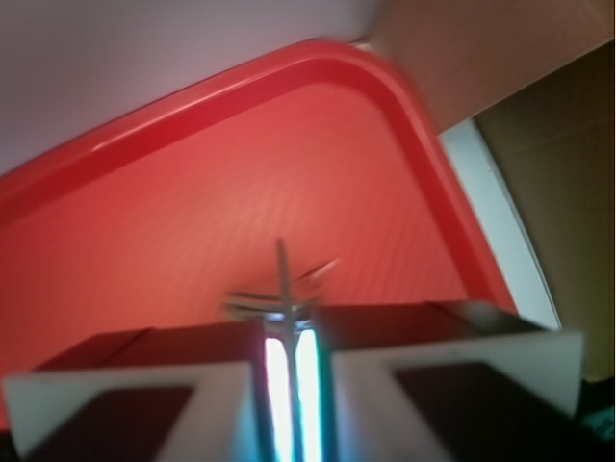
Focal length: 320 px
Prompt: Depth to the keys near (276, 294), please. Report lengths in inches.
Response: 7.3 in

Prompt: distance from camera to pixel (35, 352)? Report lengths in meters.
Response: 0.164 m

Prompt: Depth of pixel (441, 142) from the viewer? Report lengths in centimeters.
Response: 17.9 cm

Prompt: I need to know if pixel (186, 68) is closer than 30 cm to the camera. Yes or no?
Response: yes

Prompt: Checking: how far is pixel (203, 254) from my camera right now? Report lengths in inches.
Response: 7.1 in

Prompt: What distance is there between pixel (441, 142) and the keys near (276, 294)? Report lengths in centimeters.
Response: 12.9 cm

